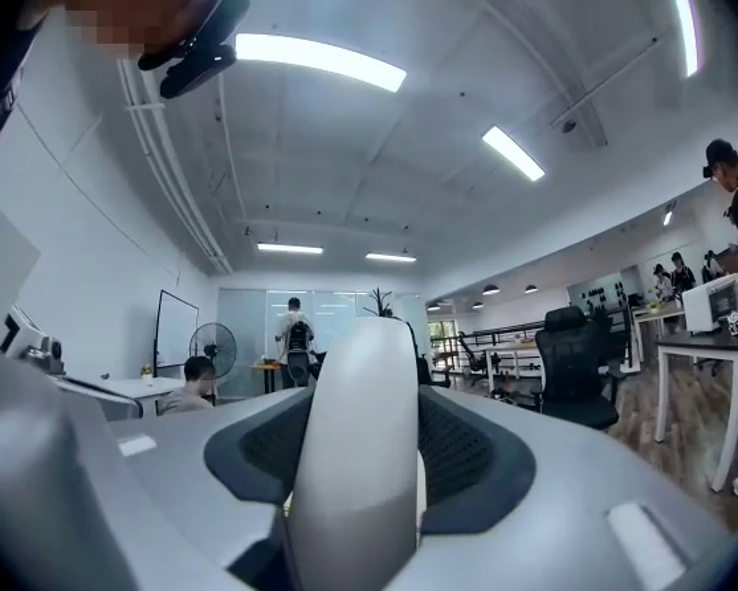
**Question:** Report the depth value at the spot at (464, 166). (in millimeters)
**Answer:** ~2796 mm

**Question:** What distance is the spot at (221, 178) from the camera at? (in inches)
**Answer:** ~99.4 in

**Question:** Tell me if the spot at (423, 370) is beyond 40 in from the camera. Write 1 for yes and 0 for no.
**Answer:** 1

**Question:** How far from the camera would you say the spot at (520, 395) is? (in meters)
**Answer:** ~2.126 m

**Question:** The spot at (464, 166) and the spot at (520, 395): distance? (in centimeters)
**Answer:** ~357.8 cm

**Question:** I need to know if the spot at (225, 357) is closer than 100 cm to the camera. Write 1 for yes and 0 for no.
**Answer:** 0

